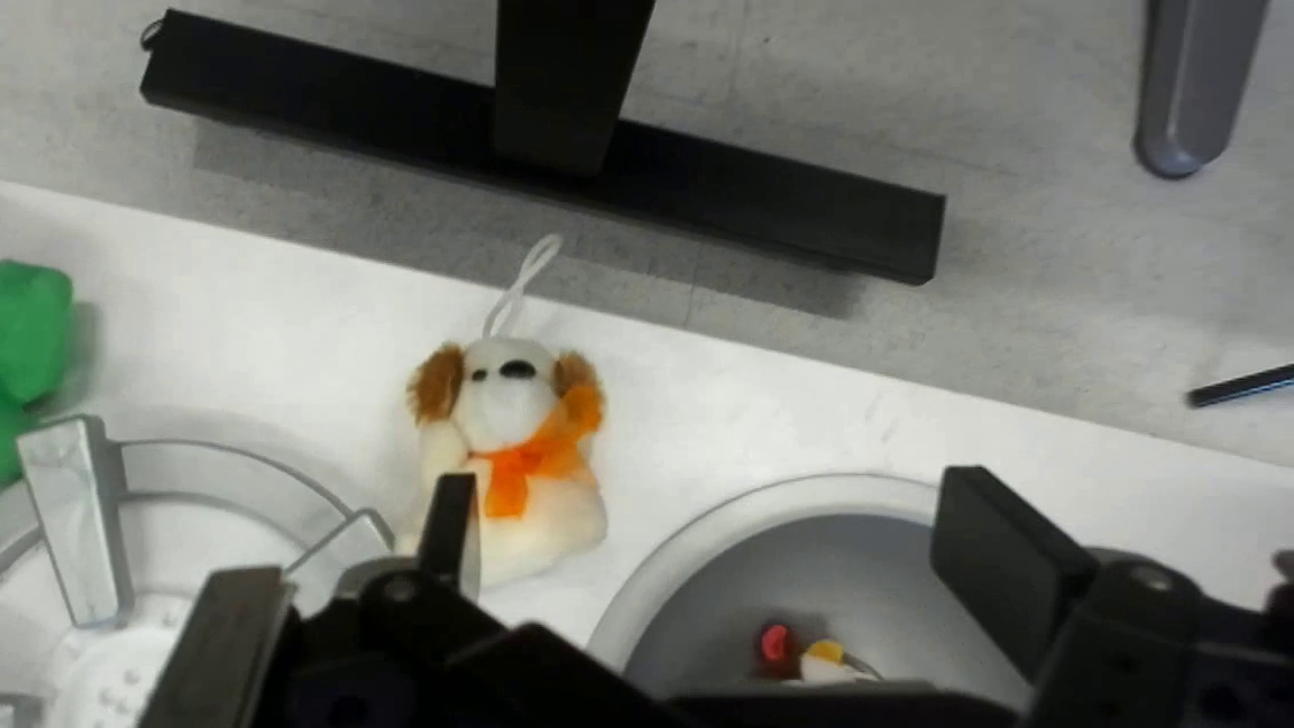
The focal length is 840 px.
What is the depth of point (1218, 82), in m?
0.864
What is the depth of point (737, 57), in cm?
84.9
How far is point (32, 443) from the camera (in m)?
0.199
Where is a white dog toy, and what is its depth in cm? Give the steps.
Position in the image: (505, 400)
Edges: (416, 421), (602, 403)
Span in the image = sqrt((602 - 416)**2 + (421 - 403)**2) = 187 px
Actual span ~ 4.7 cm
Depth = focal length * actual span / span in the image = 840 * 4.7 / 187 = 21.1 cm
